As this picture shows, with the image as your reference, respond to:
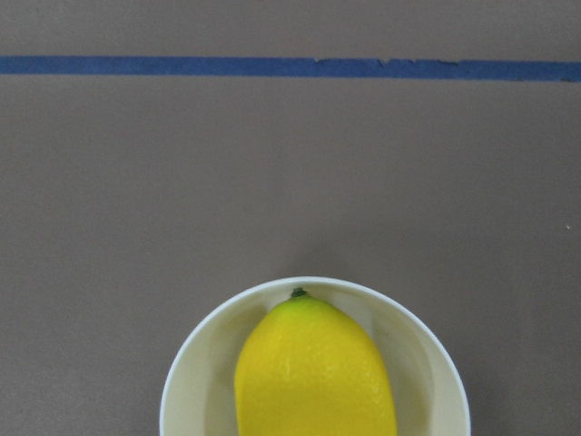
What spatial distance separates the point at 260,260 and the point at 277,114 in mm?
73

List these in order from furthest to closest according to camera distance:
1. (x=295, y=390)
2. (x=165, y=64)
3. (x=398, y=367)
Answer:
(x=165, y=64) > (x=398, y=367) > (x=295, y=390)

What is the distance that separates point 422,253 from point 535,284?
2.16 inches

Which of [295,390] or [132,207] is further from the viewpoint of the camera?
[132,207]

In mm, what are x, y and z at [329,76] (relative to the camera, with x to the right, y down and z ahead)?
(19, -71, 208)

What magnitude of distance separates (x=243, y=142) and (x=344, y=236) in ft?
0.226

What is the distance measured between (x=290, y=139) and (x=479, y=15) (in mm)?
108

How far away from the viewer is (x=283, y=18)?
210mm

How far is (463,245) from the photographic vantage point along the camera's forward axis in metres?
0.203

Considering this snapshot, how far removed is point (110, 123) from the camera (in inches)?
8.52

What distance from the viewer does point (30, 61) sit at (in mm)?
219

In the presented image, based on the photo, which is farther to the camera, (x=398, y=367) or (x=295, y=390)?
(x=398, y=367)

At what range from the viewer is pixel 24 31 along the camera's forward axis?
0.721 ft

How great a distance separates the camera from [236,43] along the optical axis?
0.212m

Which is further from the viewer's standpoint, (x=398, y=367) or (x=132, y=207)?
(x=132, y=207)

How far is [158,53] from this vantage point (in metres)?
0.215

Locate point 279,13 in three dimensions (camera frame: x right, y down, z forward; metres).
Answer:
(-0.006, -0.103, 0.210)

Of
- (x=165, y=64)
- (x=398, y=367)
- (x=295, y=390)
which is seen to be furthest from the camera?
(x=165, y=64)

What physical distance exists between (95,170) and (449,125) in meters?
0.179

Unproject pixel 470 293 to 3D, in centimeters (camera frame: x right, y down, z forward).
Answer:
(8.7, 3.6, 20.3)

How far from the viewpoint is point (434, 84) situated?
0.671 feet

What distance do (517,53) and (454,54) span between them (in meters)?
0.030

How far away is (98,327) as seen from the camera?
21.8cm
